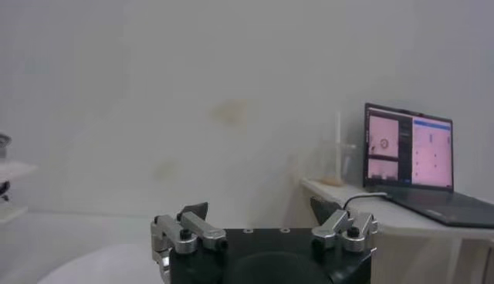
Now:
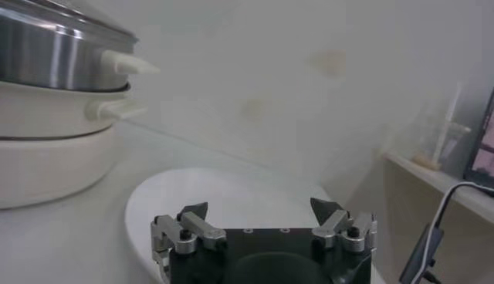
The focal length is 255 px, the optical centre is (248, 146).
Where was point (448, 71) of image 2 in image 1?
[328, 101]
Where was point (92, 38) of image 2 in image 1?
out of view
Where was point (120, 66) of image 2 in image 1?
out of view
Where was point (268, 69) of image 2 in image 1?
[172, 131]
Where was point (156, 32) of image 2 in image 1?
[50, 119]
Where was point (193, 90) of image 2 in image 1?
[102, 166]
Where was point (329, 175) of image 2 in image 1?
[256, 213]
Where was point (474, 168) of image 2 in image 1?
[369, 176]
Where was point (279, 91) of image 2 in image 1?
[188, 148]
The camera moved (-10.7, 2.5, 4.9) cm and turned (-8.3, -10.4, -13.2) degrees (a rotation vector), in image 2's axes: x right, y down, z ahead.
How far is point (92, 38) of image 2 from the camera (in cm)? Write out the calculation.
In image 1: out of view, so can't triangulate
Depth ≈ 27.4 cm
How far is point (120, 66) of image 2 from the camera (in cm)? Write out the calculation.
In image 1: out of view, so can't triangulate
Depth ≈ 30.0 cm
